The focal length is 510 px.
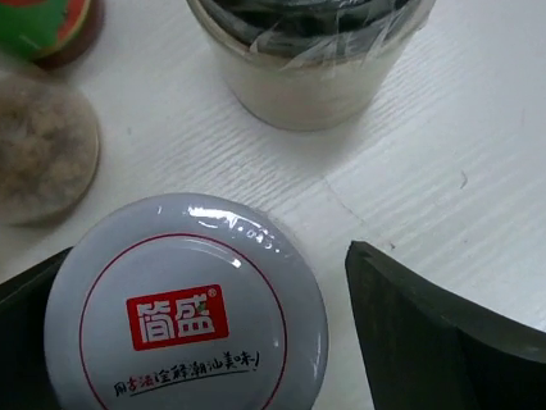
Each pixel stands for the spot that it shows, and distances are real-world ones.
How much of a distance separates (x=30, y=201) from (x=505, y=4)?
0.642 feet

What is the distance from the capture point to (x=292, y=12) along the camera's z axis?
9.6 centimetres

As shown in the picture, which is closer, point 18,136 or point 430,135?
point 18,136

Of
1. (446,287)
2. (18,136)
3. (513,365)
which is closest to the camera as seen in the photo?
(513,365)

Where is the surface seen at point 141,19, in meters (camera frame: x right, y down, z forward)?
(-0.055, -0.078, 0.205)

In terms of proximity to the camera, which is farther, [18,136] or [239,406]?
[18,136]

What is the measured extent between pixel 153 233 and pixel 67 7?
120 millimetres

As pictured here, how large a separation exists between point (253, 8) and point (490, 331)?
0.072 m

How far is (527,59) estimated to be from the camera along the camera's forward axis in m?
0.201

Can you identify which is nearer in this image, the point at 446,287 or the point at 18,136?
the point at 18,136

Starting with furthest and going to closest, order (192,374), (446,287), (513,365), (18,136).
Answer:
(446,287), (18,136), (192,374), (513,365)

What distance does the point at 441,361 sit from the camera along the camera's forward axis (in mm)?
86

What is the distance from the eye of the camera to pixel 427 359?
0.304 feet

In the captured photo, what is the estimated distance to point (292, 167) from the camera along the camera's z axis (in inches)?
7.91

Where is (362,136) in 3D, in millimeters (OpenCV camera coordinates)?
(35, -27, 201)

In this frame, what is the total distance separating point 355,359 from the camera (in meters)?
0.198

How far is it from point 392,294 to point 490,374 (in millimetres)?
41

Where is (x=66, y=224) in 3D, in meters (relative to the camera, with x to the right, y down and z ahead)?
(-0.085, 0.008, 0.202)

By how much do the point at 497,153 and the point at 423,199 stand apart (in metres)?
0.034

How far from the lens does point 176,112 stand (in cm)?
20.3

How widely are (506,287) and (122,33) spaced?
18.3 centimetres

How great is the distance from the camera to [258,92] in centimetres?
15.1

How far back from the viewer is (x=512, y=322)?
91mm
